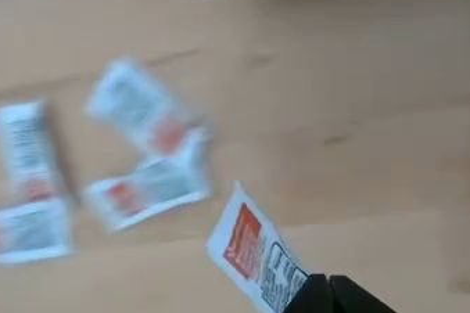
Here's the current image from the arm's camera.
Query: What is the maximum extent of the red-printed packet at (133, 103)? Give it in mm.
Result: 60 millimetres
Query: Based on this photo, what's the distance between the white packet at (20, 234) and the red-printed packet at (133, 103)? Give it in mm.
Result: 107 millimetres
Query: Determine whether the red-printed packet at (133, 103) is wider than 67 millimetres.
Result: Nope
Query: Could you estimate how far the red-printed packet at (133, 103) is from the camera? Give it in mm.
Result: 227 millimetres
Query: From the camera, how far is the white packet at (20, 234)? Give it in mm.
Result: 258 millimetres
